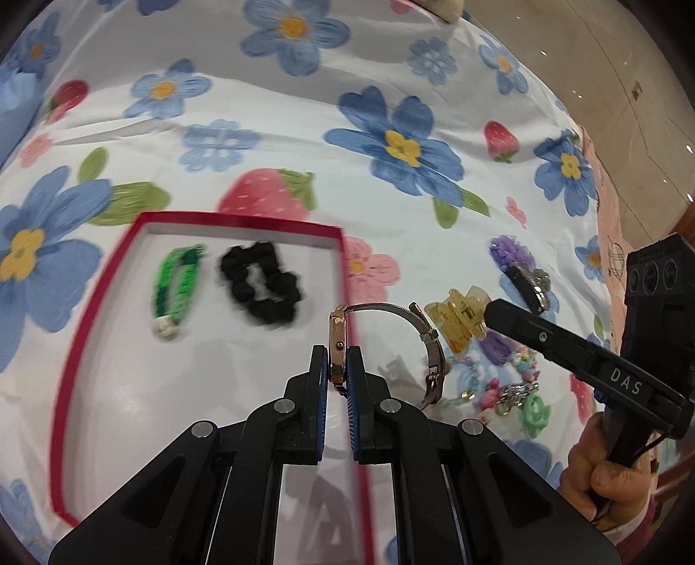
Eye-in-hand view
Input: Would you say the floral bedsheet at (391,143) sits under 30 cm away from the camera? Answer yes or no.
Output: no
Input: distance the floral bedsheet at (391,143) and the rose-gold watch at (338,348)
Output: 42.9 cm
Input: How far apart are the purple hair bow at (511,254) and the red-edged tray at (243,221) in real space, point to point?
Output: 38.0 cm
